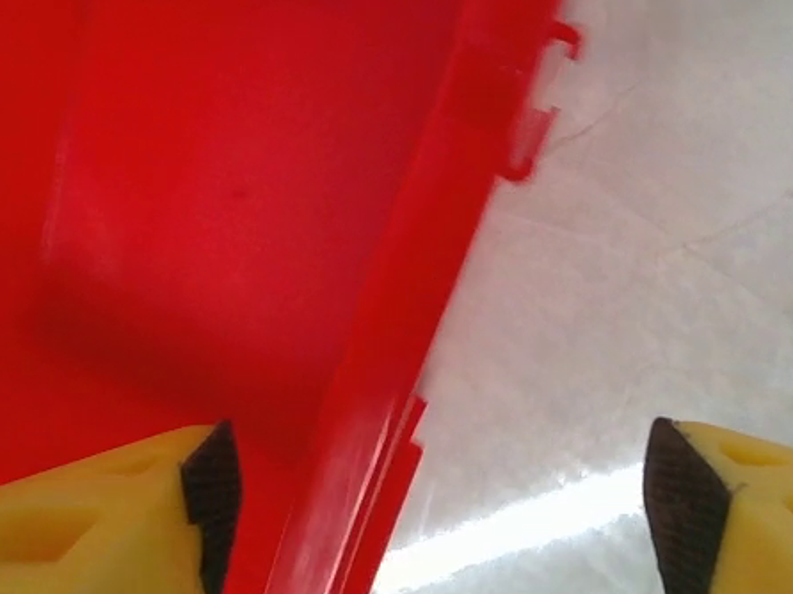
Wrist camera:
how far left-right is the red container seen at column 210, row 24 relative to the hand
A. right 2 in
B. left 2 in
B.
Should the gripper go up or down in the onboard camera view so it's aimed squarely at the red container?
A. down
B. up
B.
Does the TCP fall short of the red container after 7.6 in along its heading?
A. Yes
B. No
B.
